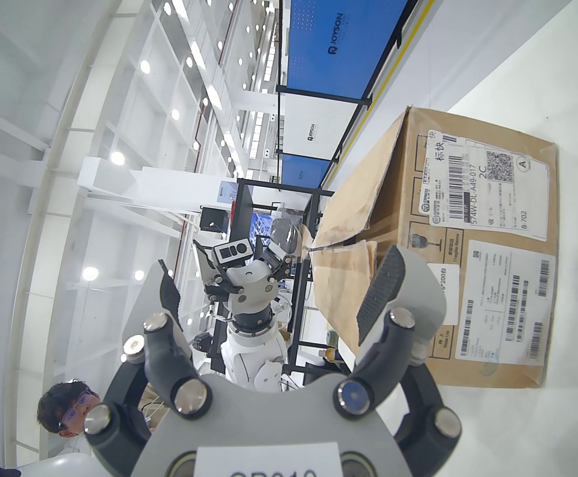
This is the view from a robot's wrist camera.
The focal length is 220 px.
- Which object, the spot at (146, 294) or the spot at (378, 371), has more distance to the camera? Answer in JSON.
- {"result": "spot at (146, 294)"}
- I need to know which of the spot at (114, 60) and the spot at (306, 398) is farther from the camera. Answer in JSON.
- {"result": "spot at (114, 60)"}
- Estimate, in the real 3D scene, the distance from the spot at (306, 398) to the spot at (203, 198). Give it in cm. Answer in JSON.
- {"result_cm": 456.7}
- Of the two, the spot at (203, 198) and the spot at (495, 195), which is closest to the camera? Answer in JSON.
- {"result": "spot at (495, 195)"}
